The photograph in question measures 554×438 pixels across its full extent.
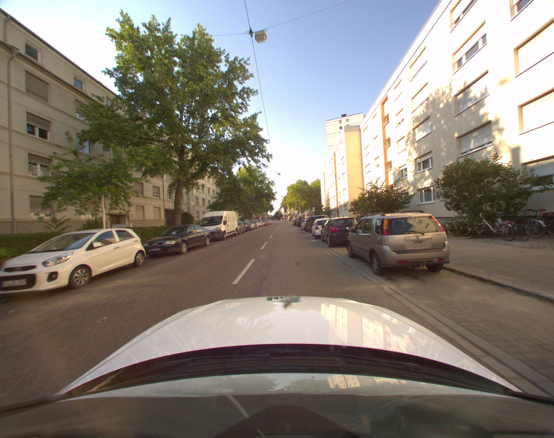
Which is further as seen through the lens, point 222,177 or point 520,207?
point 222,177

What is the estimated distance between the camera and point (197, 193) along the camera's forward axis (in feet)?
144

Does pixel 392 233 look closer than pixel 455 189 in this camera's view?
Yes

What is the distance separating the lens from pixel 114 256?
6515mm

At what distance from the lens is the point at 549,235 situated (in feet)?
26.9

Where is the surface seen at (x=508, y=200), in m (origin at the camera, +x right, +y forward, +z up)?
(11.02, 10.03, 0.81)

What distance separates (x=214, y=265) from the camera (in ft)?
22.0

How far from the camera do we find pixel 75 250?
5360mm

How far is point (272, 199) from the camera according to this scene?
6233cm

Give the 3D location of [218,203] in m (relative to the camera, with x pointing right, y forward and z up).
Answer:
(-11.45, 38.13, 2.53)

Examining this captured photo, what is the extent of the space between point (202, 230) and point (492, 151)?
55.9 feet

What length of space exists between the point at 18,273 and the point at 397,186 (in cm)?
2186

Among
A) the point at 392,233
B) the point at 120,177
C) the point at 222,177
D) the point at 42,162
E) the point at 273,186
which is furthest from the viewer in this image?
the point at 273,186

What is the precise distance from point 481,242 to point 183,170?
23333 millimetres

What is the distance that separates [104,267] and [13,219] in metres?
14.9

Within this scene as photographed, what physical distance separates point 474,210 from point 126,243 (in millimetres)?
14810

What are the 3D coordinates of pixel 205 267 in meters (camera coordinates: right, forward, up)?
(-2.35, 6.48, -1.52)

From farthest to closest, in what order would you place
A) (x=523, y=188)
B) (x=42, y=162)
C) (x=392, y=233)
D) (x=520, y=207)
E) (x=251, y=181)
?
1. (x=251, y=181)
2. (x=42, y=162)
3. (x=520, y=207)
4. (x=523, y=188)
5. (x=392, y=233)

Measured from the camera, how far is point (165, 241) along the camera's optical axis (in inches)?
377

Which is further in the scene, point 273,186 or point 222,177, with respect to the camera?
point 273,186

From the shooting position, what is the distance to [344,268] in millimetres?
6083

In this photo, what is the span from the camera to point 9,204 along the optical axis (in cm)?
1376

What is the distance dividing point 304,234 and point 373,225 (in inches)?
540
